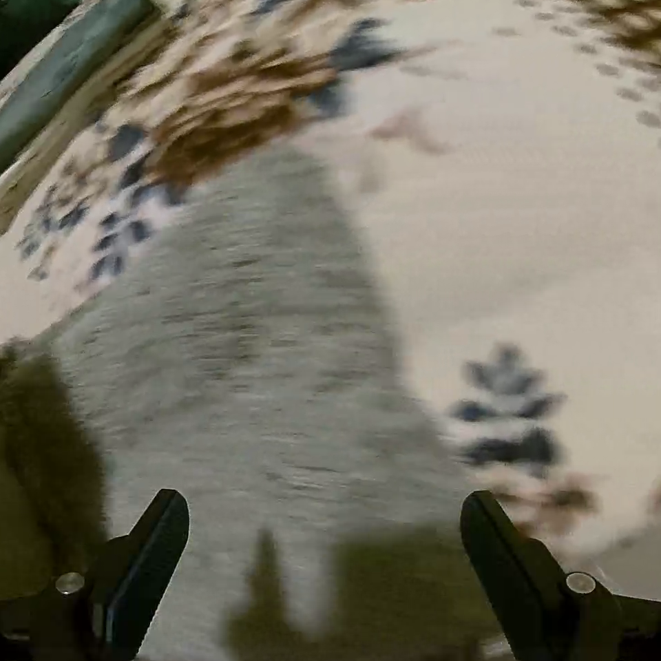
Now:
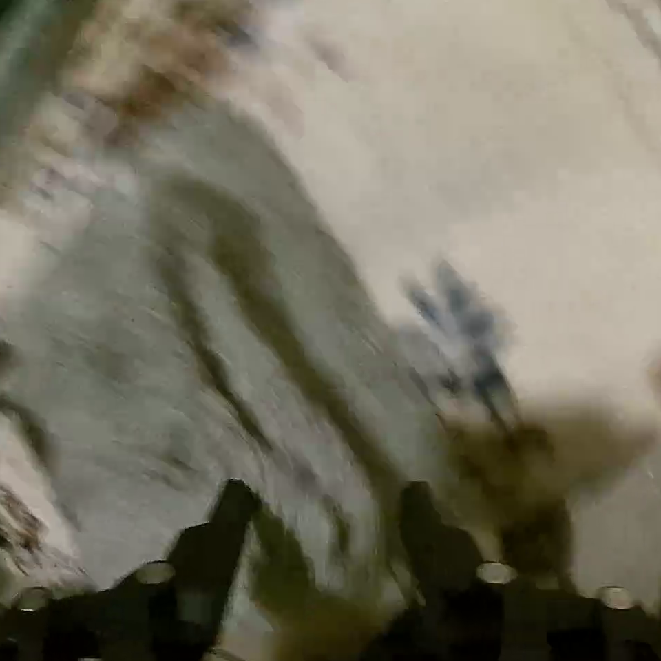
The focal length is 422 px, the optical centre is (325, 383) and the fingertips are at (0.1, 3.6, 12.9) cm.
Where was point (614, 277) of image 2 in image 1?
[644, 352]
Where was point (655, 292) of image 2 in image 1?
out of view
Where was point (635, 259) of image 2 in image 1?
out of view
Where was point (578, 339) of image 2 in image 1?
[614, 406]
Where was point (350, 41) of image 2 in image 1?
[429, 125]
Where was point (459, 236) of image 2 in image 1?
[517, 316]
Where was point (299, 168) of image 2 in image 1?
[365, 237]
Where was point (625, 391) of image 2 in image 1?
[653, 451]
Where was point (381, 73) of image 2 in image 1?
[454, 159]
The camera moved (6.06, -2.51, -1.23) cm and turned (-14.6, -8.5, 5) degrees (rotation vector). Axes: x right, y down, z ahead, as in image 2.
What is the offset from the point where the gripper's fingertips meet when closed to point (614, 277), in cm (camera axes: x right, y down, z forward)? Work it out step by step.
Match in image 1: (644, 352)
Lens distortion: too large to triangulate
Estimated depth ≈ 15.2 cm
Right of the camera ≈ 12.9 cm
Down from the camera ≈ -4.8 cm
Offset = (right, down, depth) − fingertips = (12.9, -4.8, 15.2) − (0.1, 3.6, 12.9) = (12.8, -8.4, 2.3) cm
Between the fingers? no
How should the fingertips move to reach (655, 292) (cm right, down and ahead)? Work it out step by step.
Match in image 1: out of view, so can't triangulate
Estimated depth ≈ 14.3 cm
Right of the camera ≈ 14.8 cm
Down from the camera ≈ -4.1 cm
Offset = (right, down, depth) − fingertips = (14.8, -4.1, 14.3) − (0.1, 3.6, 12.9) = (14.7, -7.7, 1.4) cm
Between the fingers? no
